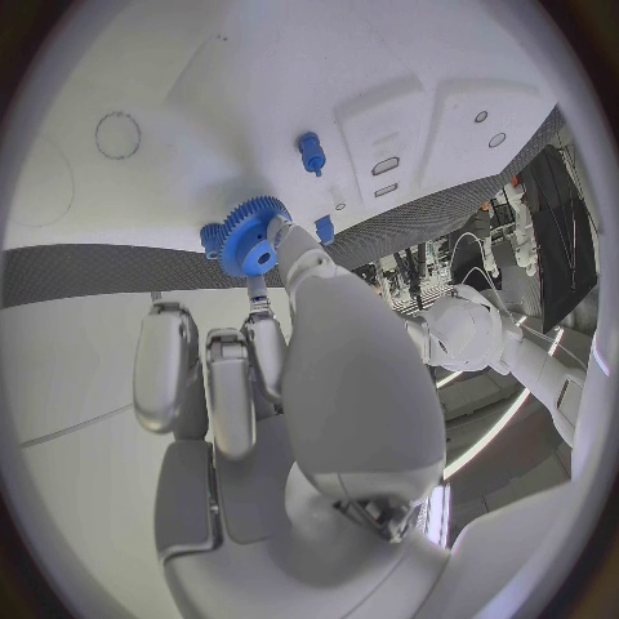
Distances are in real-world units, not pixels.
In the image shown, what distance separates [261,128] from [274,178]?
0.134 feet

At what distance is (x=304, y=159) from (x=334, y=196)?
6.3 centimetres

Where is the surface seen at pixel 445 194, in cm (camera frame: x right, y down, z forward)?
(21.5, -14.2, 19.2)

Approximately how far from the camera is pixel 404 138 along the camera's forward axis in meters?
0.089

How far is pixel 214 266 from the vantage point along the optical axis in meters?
0.244

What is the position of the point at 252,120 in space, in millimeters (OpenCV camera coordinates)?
(-26, -77, 66)

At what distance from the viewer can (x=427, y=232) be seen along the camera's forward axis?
386mm

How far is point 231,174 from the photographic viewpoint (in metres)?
0.095

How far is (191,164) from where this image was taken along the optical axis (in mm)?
73

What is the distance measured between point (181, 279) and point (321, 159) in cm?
25.7

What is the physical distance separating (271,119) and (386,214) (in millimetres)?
223

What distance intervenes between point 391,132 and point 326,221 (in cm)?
11.2

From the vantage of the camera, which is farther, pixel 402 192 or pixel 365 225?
pixel 365 225

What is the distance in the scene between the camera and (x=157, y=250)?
0.471ft

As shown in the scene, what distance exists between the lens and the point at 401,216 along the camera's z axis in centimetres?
25.4

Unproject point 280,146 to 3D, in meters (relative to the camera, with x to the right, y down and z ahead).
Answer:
(-0.014, -0.079, 0.088)

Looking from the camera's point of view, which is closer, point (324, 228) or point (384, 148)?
point (384, 148)

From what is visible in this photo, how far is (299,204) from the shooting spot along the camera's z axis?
0.156m

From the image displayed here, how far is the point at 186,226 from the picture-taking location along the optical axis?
12.2 centimetres

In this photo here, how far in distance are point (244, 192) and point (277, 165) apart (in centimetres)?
3.1

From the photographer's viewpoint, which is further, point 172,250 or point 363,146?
point 172,250

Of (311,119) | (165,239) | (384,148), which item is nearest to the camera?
(311,119)

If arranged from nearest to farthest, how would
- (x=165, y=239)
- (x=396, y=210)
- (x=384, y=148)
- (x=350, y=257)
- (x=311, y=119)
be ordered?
(x=311, y=119), (x=384, y=148), (x=165, y=239), (x=396, y=210), (x=350, y=257)
